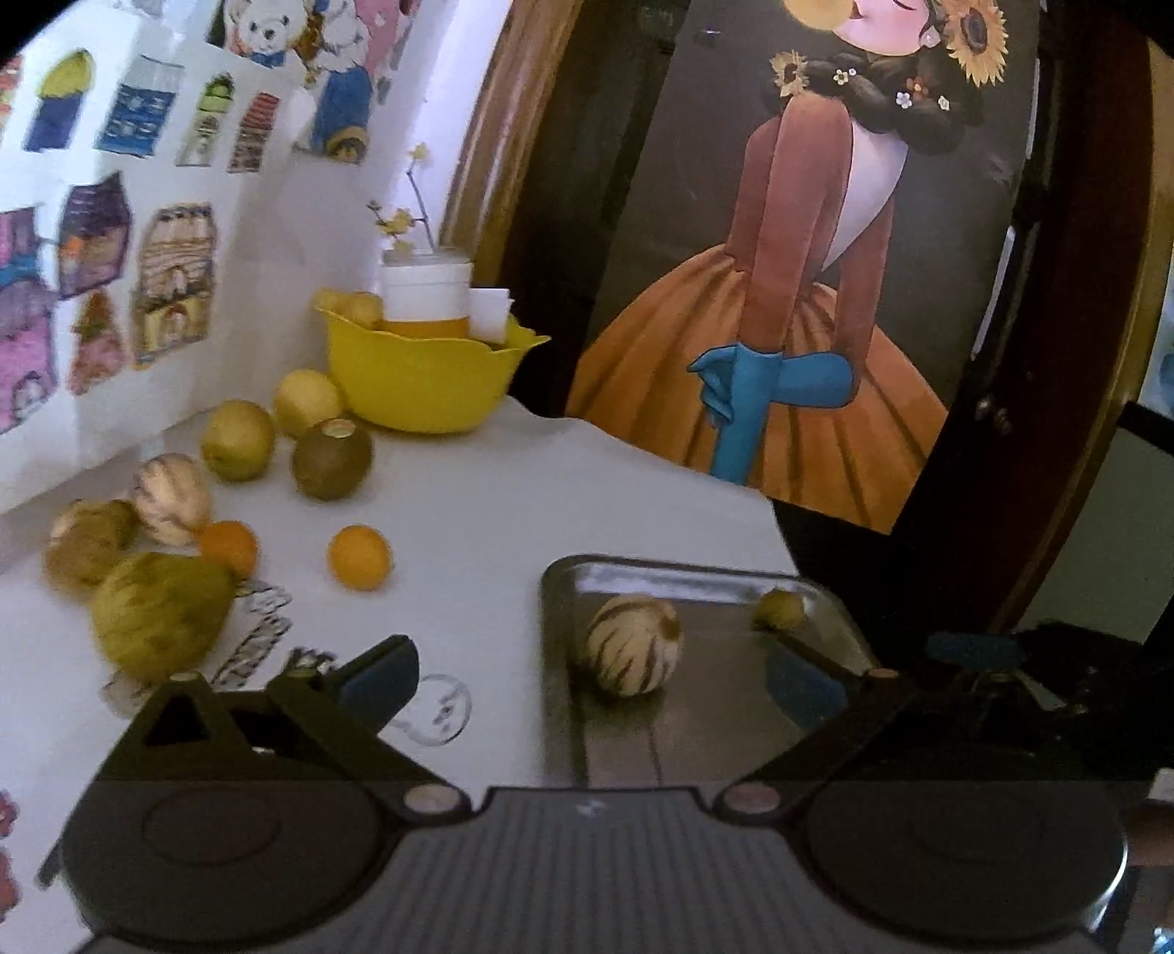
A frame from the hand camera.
Between the orange dress and the small yellow-green fruit seen at x=782, y=608, the lens is nearest to the small yellow-green fruit.
Depth comparison of the pear and the metal tray: the farther is the metal tray.
From the image, the width of the striped melon-like fruit seen at x=633, y=643 is estimated at 4.7 cm.
The vector from the orange dress seen at x=798, y=346 to the kiwi seen at x=330, y=459 has a length of 66.9 cm.
Seen from the camera, the yellow bowl lies at a depth of 40.3 cm.
